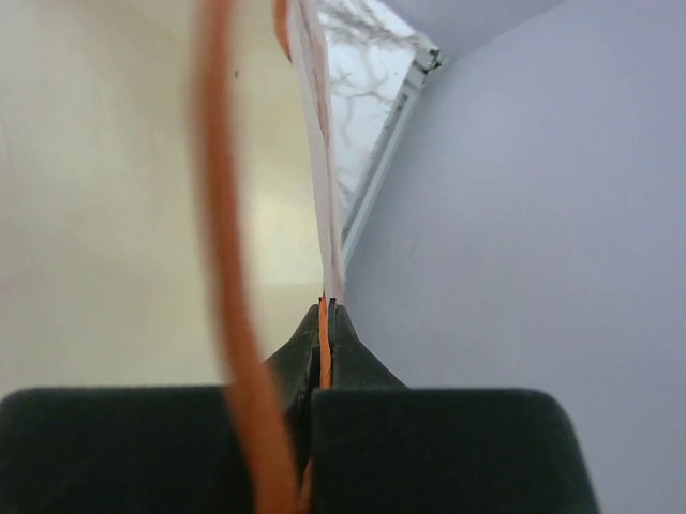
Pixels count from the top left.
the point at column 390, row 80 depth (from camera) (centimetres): 51.2
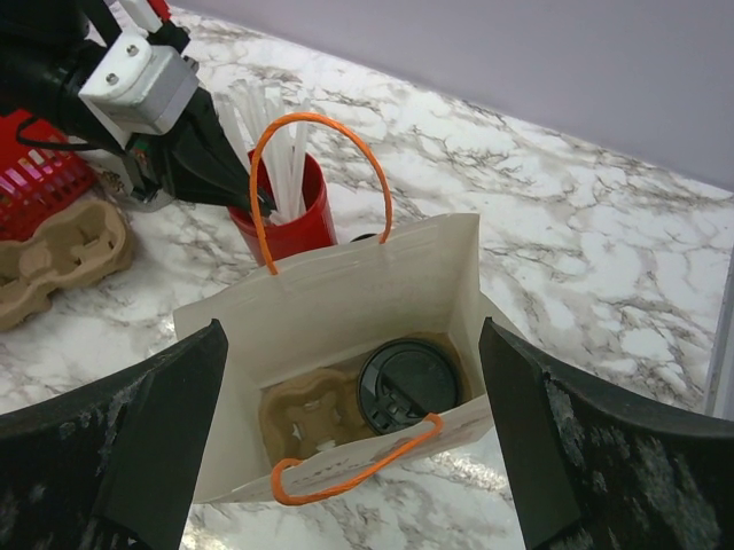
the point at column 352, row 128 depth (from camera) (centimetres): 68.9
